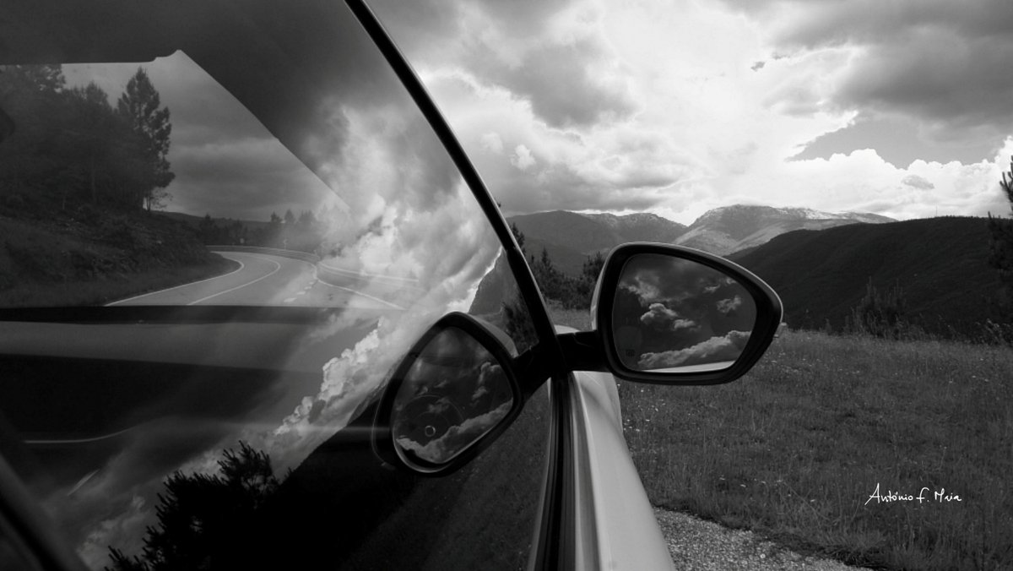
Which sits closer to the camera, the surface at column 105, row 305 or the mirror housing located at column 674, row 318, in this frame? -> The surface at column 105, row 305
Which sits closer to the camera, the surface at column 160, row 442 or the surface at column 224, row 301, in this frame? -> The surface at column 160, row 442
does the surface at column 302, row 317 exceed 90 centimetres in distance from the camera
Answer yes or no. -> No
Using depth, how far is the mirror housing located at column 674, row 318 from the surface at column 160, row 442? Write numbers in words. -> Fifty-six centimetres
